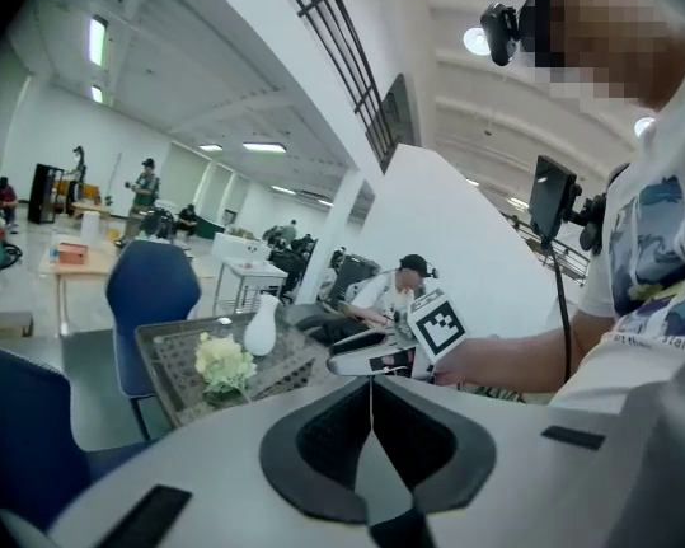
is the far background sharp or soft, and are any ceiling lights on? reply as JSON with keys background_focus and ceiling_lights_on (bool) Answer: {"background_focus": "soft", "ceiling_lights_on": true}
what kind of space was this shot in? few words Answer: large indoor workspace with white walls
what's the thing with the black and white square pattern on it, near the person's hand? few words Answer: a fiducial marker cube on a hand-held device
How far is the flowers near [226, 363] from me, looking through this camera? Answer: The depth of the flowers near [226, 363] is 0.44 metres.
